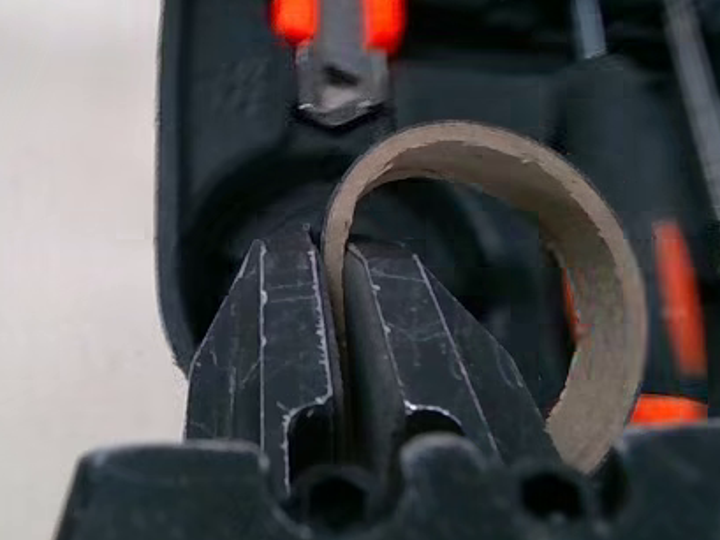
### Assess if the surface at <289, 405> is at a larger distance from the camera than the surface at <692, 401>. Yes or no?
no

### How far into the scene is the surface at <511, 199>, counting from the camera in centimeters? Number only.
13.8

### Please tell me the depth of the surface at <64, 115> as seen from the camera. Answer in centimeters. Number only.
15.7

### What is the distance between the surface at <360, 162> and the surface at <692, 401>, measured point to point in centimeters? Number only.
7.7

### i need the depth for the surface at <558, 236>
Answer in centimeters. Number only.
13.1

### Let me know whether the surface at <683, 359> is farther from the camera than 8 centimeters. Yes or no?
yes

